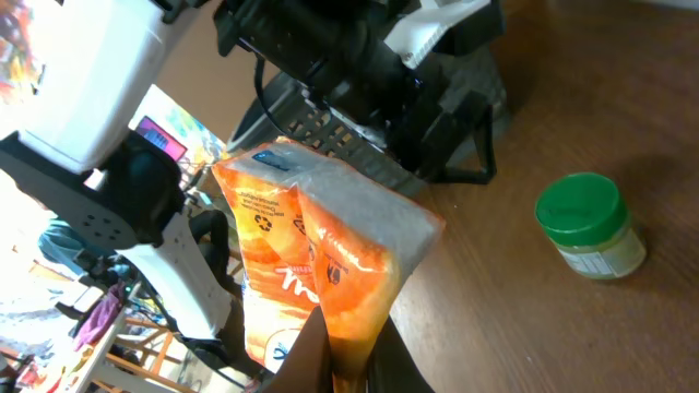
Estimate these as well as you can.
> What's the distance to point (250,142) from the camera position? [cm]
52.4 cm
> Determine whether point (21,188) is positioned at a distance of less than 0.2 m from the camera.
no
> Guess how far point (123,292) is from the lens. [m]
1.539 m
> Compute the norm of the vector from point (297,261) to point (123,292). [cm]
177.1 cm
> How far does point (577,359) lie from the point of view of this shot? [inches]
12.1 in
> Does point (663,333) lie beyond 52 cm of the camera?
no
